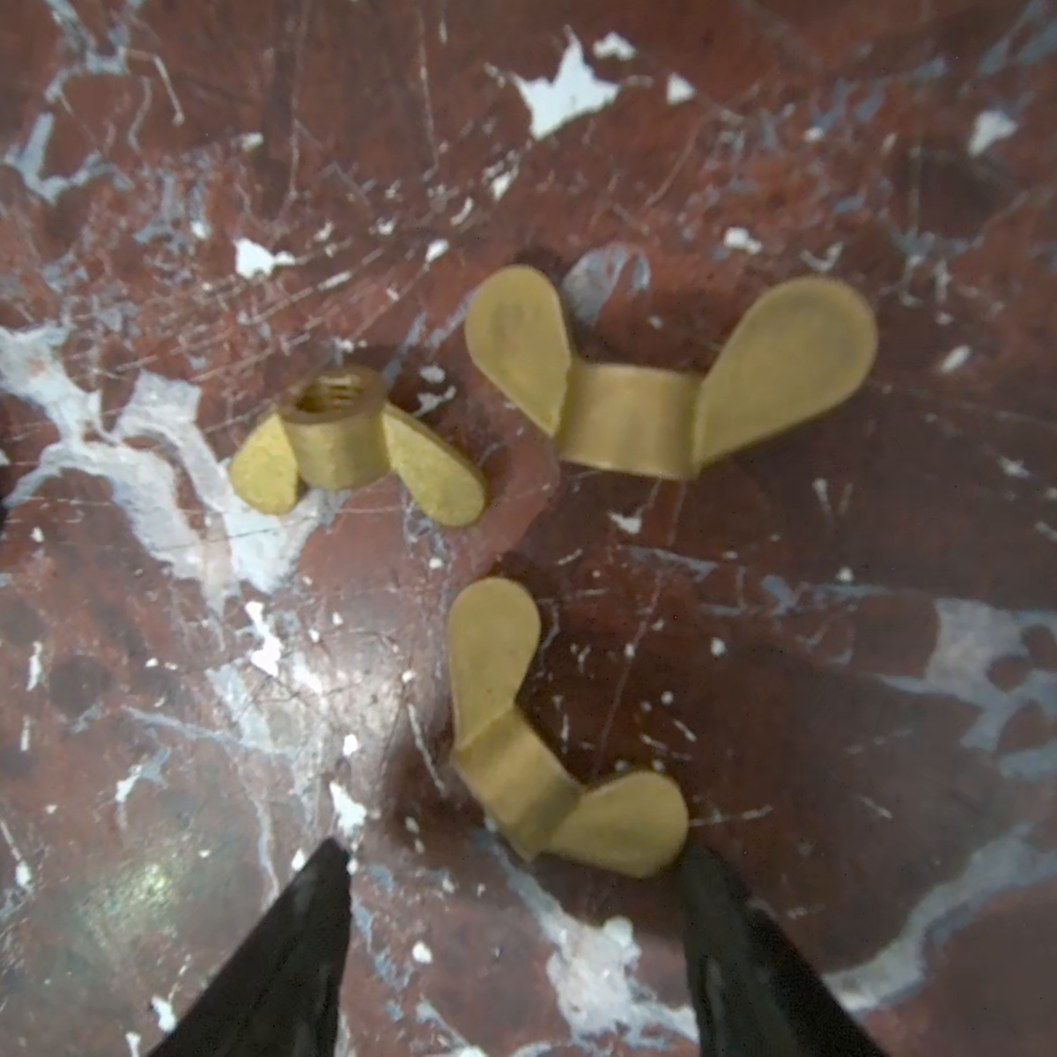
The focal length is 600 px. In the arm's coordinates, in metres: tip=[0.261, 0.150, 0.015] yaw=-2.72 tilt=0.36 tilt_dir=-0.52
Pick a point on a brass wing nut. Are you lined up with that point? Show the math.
Brass wing nut: pixel (638, 420)
Going straight down, the gripper lands at: (510, 839)
Offset right in the picture ~ 0.019 m
Offset up in the picture ~ 0.066 m
Picture right, in the arm's axes = (cos(yaw), sin(yaw)) = (cos(-2.72), sin(-2.72)) = (-0.912, -0.409)
Picture up, in the arm's axes = (-sin(yaw), cos(yaw)) = (0.409, -0.912)
Move = offset right * picture right + offset up * picture up = 0.019 * (-0.912, -0.409) + 0.066 * (0.409, -0.912) = (0.010, -0.068) m
Goal = tip + move = (0.261, 0.150) + (0.010, -0.068) = (0.271, 0.082) m
Length of the move = sqrt(0.010**2 + (-0.068)**2) = 0.069 m
Lined up (within 0.02 m)? 0.069 >= 0.02, so no
